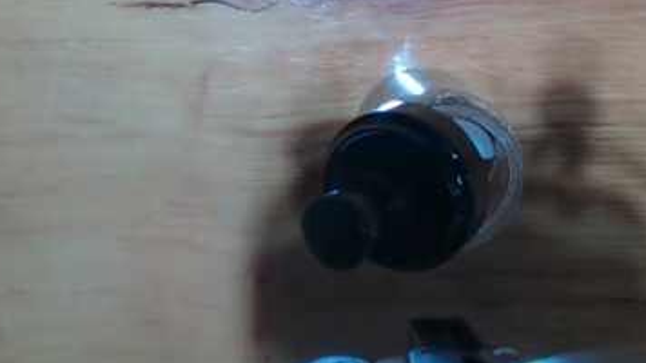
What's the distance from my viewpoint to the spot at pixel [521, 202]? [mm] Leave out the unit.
430
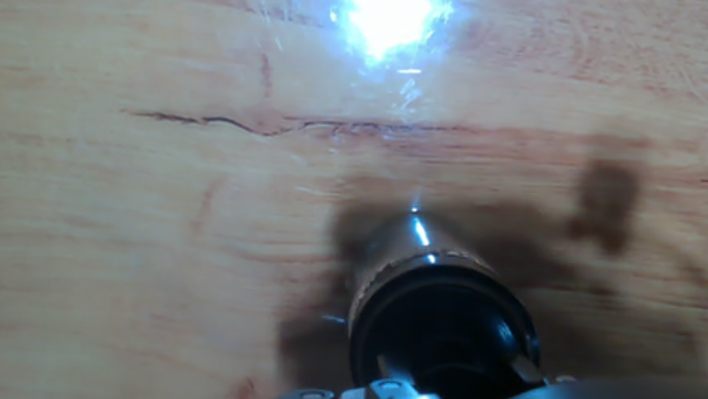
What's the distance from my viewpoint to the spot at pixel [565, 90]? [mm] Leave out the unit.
349
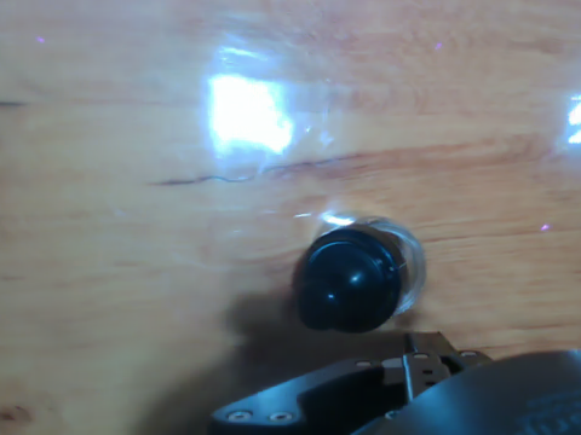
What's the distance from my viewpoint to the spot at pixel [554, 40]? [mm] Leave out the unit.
437
